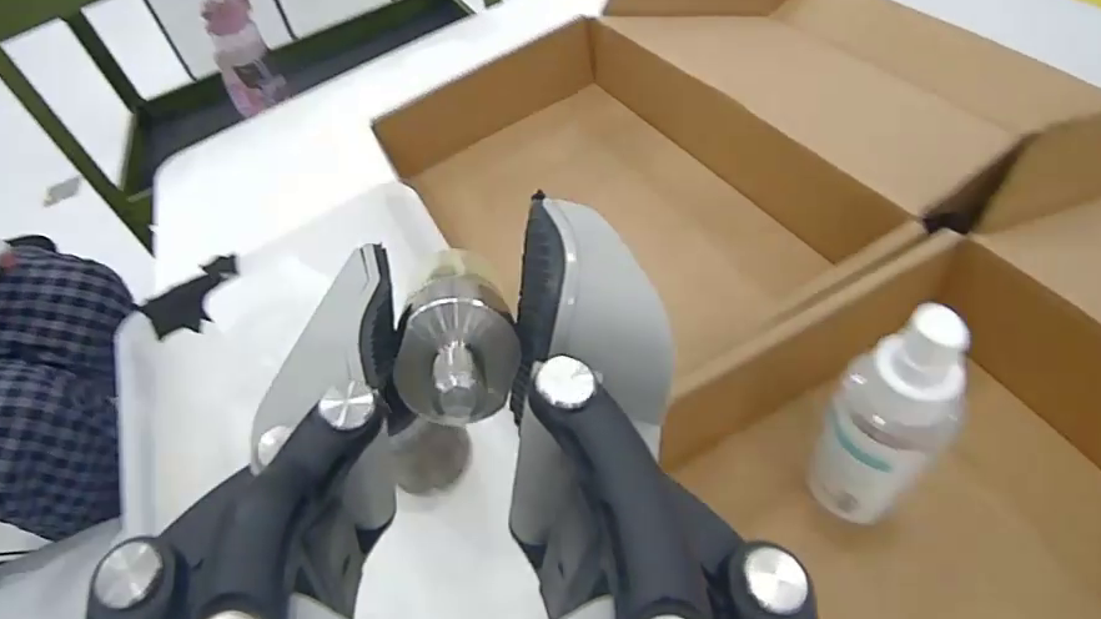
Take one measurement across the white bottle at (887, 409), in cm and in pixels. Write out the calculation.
True span ≈ 4.3 cm
Edges: (845, 371), (940, 456)
Span in the image = √((940 − 845)² + (456 − 371)²) = 127 px
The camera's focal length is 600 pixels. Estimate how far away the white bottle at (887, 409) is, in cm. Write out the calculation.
Depth = focal length × true span ÷ span in the image = 600 × 4.3 ÷ 127 = 20.3 cm
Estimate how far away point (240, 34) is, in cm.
98.3
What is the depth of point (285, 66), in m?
1.160
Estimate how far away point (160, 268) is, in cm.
55.2
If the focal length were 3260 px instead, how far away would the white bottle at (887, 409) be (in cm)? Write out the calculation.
Depth = focal length × true span ÷ span in the image = 3260 × 4.3 ÷ 127 = 110.4 cm
